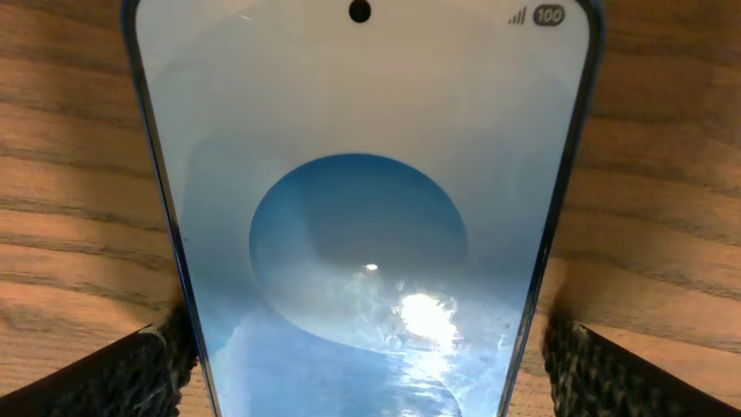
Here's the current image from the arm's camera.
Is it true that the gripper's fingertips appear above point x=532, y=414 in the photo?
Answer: Yes.
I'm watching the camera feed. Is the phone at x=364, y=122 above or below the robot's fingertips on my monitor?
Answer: Above.
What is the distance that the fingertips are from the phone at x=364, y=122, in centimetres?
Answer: About 5.8 centimetres.
